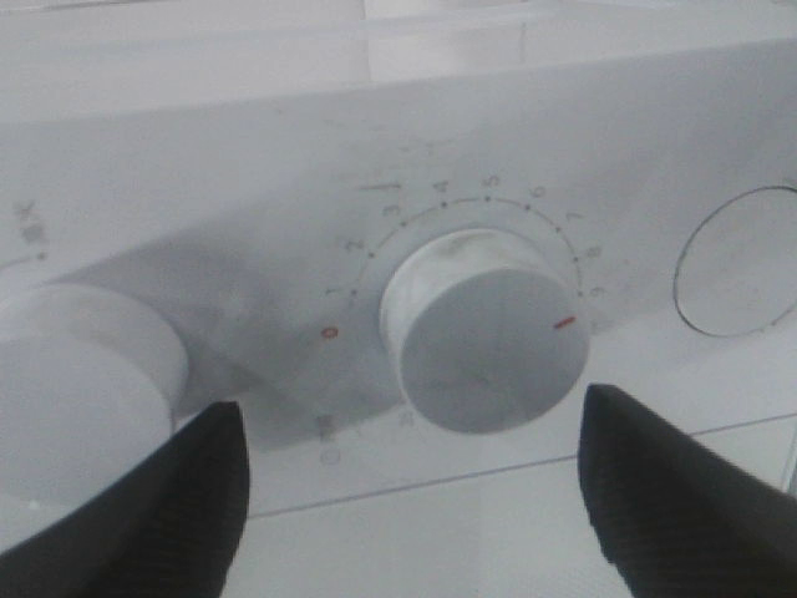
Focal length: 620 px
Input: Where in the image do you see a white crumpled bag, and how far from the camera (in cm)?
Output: I can't answer that: there isn't a white crumpled bag in the photo.
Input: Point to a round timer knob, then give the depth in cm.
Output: (486,330), 11.1 centimetres
